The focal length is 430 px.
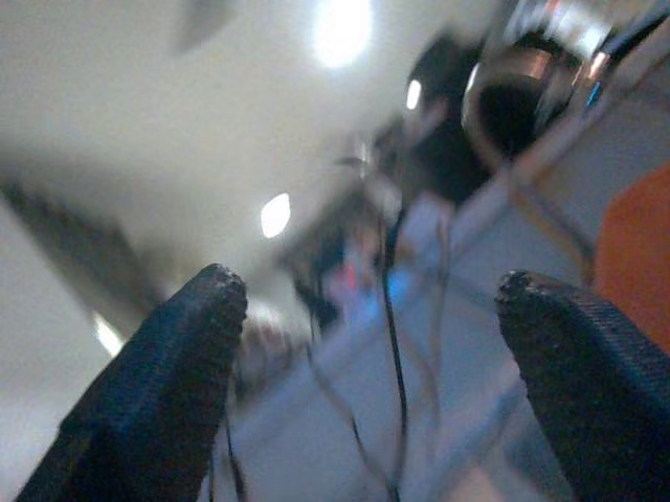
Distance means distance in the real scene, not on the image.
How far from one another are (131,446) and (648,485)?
7.4 centimetres

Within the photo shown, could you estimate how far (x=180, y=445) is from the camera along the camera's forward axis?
0.07 metres

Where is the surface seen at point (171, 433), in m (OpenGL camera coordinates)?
(-0.026, -0.028, -0.067)

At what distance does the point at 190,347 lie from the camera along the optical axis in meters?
0.07

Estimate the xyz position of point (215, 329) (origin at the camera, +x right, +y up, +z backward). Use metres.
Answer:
(-0.024, -0.015, -0.084)

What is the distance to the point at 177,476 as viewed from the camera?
0.07 m

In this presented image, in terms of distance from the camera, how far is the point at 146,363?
0.216 ft

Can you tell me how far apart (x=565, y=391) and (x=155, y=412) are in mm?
71

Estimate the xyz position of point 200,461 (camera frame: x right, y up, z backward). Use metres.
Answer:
(-0.024, -0.037, -0.076)

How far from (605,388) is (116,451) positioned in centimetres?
7.4

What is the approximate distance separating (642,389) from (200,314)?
7.3 cm

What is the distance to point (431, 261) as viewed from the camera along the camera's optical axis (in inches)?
22.30

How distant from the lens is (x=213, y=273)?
0.311ft

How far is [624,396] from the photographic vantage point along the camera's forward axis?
64 millimetres

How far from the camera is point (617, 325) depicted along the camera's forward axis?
7.1 cm

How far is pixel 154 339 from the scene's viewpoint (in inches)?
2.78

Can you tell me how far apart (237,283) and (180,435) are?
1.47 inches
